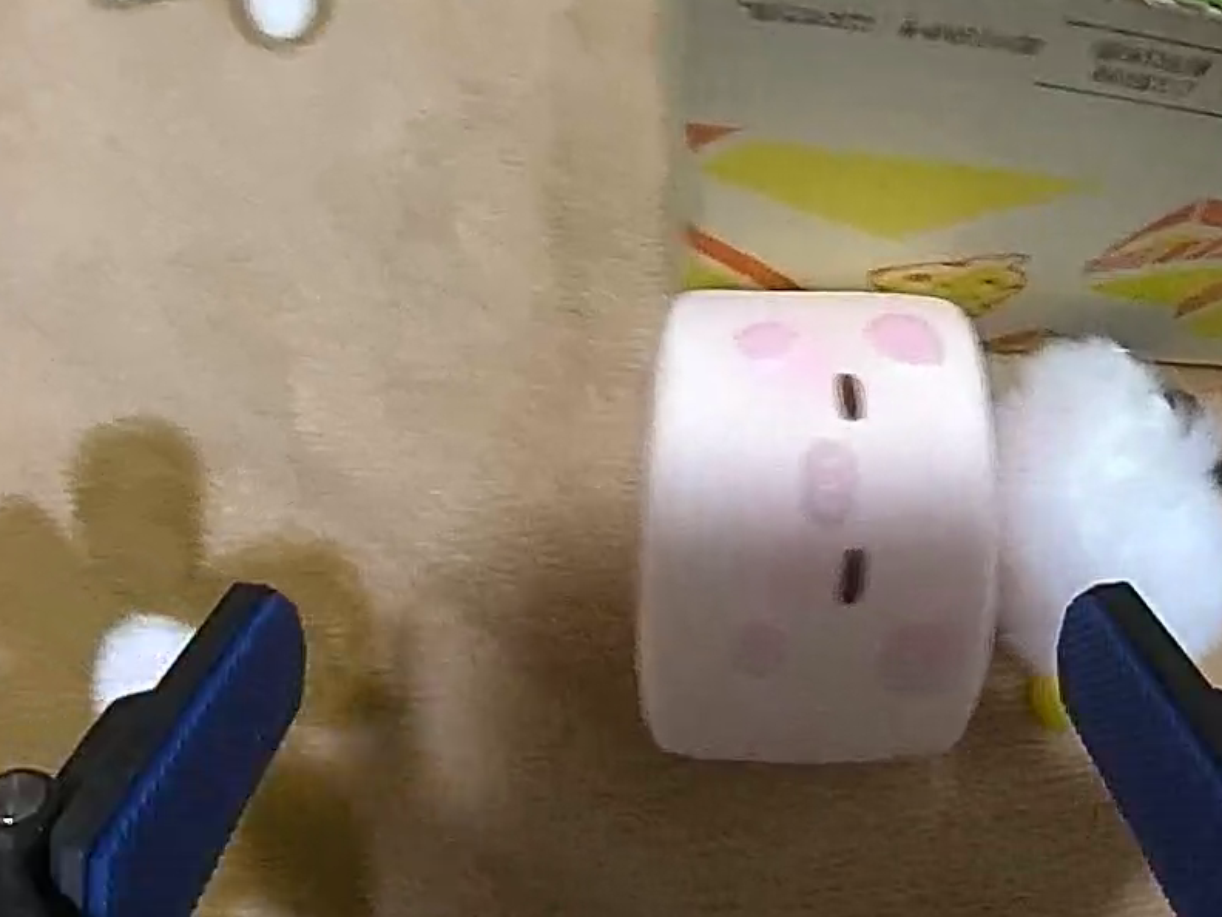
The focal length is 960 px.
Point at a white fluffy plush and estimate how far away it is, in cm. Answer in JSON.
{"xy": [1124, 510], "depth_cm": 13.2}
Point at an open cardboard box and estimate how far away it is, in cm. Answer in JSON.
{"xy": [1147, 232], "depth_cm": 14.0}
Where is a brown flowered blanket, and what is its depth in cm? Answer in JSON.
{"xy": [113, 278], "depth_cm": 19.7}
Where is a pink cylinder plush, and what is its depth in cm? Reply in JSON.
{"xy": [823, 541], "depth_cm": 12.7}
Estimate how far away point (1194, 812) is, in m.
0.071
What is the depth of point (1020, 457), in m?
0.140
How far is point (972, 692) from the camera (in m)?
0.127
